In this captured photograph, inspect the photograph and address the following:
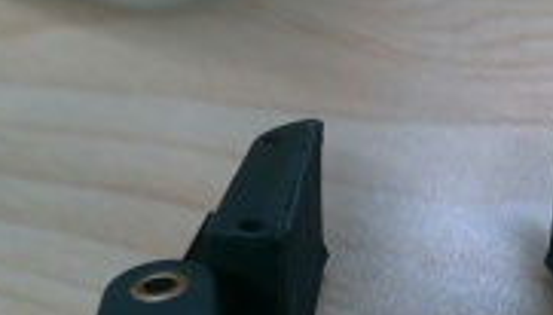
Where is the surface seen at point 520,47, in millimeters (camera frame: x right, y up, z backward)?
(50, 22, -129)

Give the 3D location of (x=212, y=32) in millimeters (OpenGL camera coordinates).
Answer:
(-13, 27, -143)

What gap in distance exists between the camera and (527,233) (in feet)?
0.358

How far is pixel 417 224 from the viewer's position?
0.114 m

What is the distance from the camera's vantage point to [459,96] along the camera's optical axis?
0.411 ft

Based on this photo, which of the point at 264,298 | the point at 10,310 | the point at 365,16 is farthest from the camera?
the point at 365,16

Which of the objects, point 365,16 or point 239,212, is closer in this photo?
point 239,212

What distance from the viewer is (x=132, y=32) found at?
146mm

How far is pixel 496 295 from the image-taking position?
0.105 metres

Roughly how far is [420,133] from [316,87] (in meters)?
0.023

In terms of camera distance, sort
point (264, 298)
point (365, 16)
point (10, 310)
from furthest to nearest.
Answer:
1. point (365, 16)
2. point (10, 310)
3. point (264, 298)

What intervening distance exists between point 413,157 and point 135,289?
2.55 inches

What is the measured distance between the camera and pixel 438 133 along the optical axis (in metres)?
0.122

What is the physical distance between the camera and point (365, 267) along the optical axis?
0.111 m

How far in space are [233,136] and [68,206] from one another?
3.2 centimetres

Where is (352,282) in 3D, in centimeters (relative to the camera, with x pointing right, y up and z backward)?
(1.3, -2.1, -11.0)

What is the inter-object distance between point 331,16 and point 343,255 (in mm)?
54

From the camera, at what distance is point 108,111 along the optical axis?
0.137 metres

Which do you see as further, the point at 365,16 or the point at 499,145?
the point at 365,16

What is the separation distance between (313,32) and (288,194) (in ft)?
0.224

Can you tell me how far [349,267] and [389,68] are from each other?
42 millimetres

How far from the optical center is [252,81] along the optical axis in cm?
13.5
